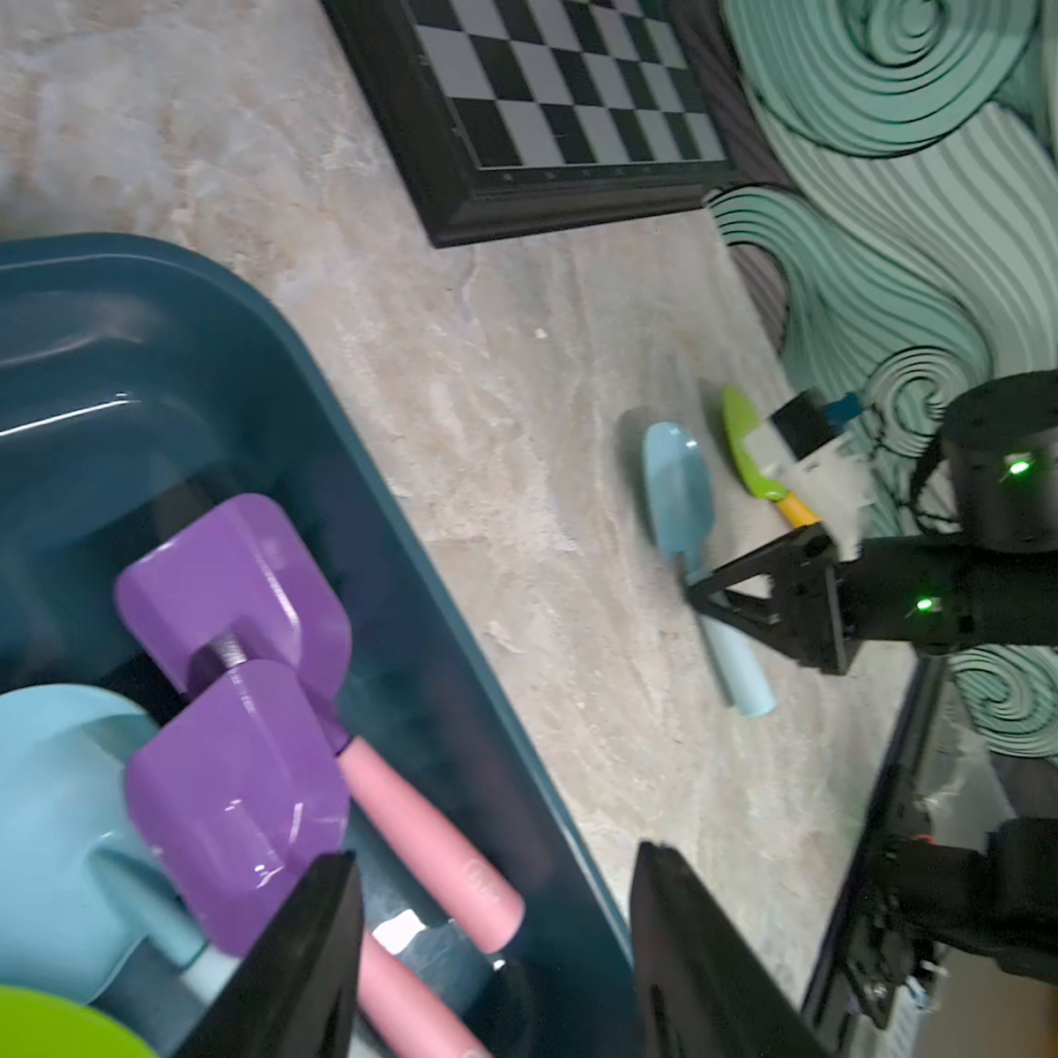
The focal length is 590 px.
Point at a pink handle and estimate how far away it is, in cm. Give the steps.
Position in the image: (454, 872)
Edge pixels: (345, 750), (512, 936)
Size in the image = √((512 - 345)² + (936 - 750)²) = 250 px
True size ≈ 10.0 cm
Depth = focal length × true size / size in the image = 590 × 10.0 / 250 = 23.6 cm
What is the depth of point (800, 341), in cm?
64.7
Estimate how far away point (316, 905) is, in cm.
7.9
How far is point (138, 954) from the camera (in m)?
0.20
